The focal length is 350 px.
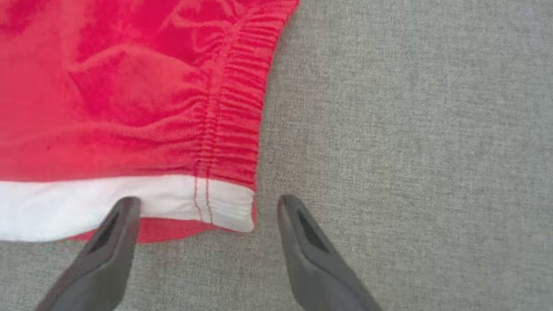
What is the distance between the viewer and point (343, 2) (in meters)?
0.16

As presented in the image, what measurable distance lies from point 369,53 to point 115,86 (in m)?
0.10

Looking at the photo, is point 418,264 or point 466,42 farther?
point 466,42

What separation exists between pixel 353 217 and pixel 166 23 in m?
0.10

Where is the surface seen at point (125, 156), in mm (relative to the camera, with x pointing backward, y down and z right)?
(-113, 0, -52)

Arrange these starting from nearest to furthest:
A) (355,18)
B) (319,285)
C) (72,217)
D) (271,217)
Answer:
(319,285) < (72,217) < (271,217) < (355,18)

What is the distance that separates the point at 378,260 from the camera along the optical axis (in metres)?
0.13

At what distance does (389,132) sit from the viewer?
144 mm

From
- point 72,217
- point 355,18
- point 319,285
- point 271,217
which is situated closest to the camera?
point 319,285

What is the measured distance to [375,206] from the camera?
5.35 inches

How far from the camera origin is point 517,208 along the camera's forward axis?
0.461ft

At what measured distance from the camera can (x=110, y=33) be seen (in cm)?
12.9

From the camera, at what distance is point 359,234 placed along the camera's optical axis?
0.436 feet

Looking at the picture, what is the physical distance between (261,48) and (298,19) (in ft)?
0.14

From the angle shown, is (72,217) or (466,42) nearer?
(72,217)

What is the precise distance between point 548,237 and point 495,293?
29mm

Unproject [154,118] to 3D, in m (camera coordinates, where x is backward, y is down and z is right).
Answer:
(-0.115, -0.013, -0.042)

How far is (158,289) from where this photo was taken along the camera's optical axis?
120mm

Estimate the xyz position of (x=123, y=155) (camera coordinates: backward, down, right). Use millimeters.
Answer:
(-114, 0, -53)

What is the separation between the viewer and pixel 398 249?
133mm

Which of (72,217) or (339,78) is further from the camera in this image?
(339,78)

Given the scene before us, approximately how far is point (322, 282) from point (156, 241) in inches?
2.80

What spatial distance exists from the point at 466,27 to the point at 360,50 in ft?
0.15
